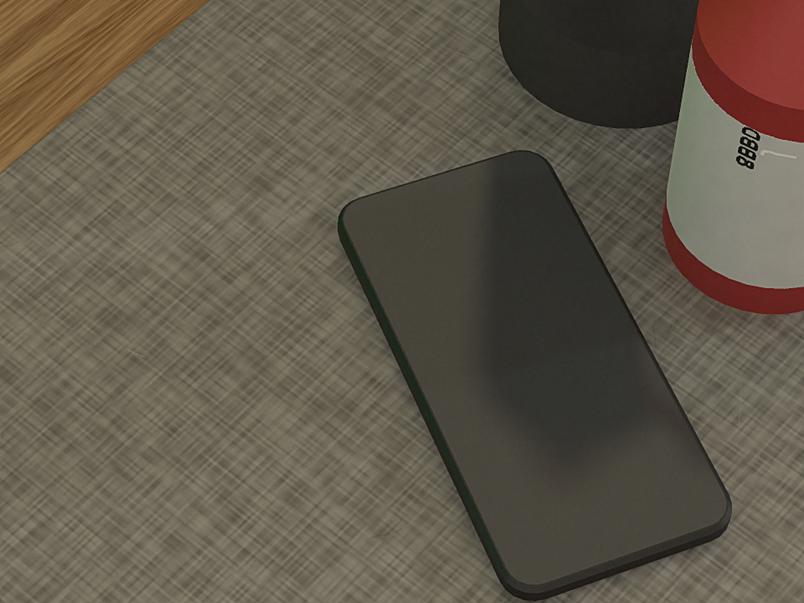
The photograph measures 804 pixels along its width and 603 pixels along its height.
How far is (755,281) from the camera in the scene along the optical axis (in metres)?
0.80

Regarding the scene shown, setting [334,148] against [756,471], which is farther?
[334,148]

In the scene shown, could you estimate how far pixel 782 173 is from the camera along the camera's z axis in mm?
752

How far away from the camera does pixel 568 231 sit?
0.82 m

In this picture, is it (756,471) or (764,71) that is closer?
(764,71)

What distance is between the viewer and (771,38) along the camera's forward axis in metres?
0.72

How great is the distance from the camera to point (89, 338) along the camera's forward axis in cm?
80.4

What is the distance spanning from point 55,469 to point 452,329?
5.31 inches

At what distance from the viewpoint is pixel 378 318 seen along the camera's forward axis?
0.81 m

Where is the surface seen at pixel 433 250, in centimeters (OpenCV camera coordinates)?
(1.0, -1.7, 81.6)

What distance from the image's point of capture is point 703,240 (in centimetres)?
79.7

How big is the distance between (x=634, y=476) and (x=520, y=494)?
0.119 feet

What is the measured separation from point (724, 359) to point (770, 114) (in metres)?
0.10

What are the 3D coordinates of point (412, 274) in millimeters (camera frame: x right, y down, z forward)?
(3, -9, 810)

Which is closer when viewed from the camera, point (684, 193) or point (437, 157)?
point (684, 193)

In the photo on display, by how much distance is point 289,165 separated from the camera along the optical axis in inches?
33.30

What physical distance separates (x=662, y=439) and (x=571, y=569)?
56 mm
